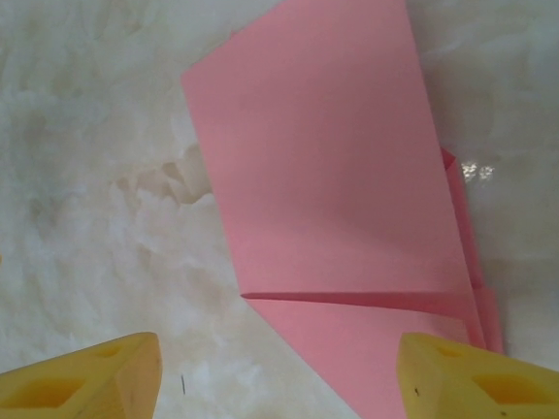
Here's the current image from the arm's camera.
distance from camera to the spot at pixel 84,81:
20 cm.
nearer the camera, the spot at pixel 509,335 or the spot at pixel 332,320:
The spot at pixel 509,335.
nearer to lens (the spot at pixel 164,354 / the spot at pixel 484,357):
The spot at pixel 484,357.
